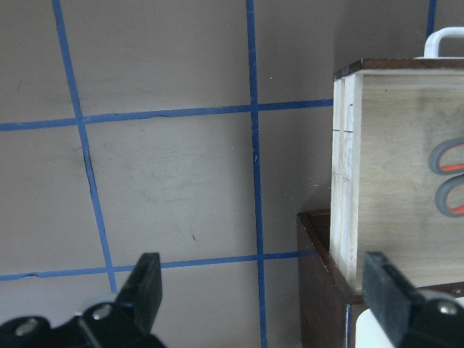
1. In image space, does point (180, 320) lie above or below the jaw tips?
In the picture, point (180, 320) is below the jaw tips.
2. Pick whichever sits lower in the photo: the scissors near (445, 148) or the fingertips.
In the photo, the fingertips appear lower than the scissors near (445, 148).
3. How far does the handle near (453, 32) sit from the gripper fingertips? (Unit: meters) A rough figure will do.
Estimated at 0.31 meters.
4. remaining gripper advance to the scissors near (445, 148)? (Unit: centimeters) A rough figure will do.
24 centimeters along the approach axis.
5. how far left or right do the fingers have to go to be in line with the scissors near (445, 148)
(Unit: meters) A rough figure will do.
Something like 0.22 meters right.
